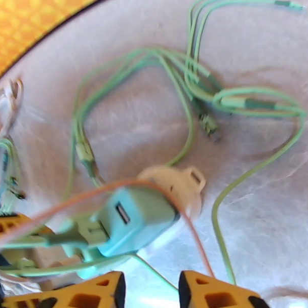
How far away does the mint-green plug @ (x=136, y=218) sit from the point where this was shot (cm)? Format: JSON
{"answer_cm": 10.3}
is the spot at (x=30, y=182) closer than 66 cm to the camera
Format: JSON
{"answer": true}
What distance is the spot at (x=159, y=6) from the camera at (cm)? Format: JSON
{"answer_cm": 21.5}
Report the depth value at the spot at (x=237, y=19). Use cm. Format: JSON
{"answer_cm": 16.8}
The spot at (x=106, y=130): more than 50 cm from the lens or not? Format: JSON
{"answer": false}
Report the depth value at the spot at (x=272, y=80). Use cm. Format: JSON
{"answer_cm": 14.8}
